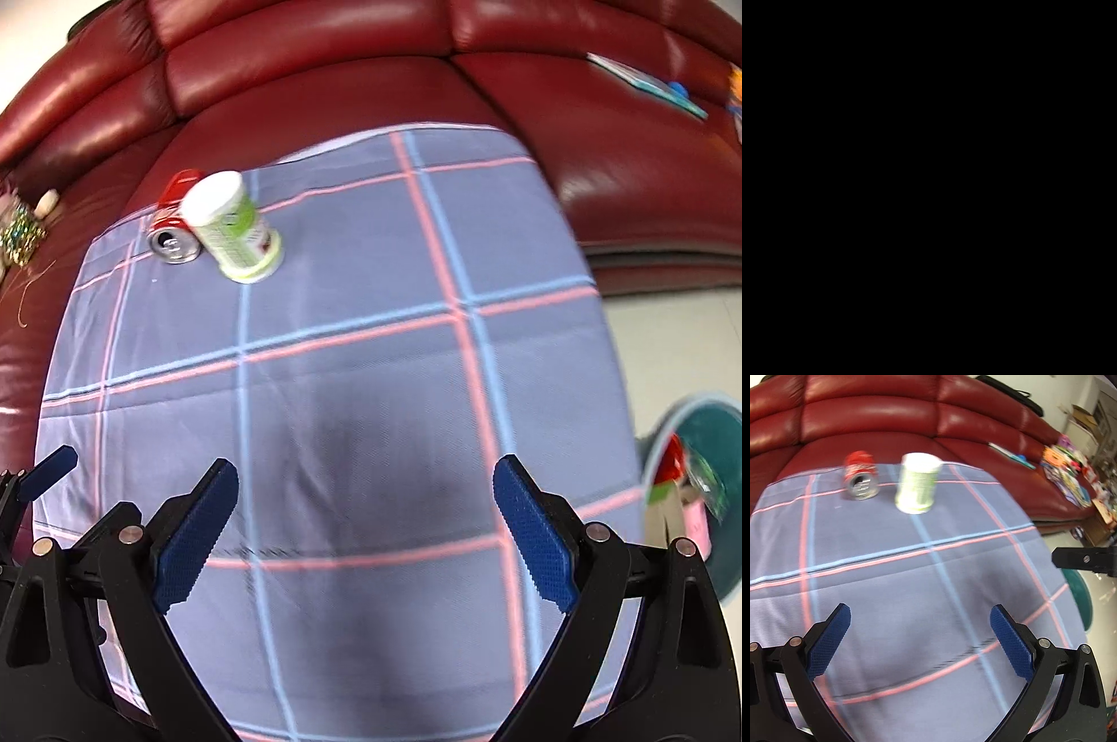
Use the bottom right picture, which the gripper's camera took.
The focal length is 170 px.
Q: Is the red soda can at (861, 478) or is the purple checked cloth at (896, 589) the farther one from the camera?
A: The red soda can
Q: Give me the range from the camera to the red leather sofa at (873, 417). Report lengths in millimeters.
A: 578 millimeters
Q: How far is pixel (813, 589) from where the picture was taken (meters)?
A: 0.161 meters
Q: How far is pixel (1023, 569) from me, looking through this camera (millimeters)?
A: 265 millimeters
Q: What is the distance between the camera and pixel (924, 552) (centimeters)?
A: 23.1 centimeters
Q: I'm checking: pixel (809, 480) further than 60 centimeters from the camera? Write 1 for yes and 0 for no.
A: 0
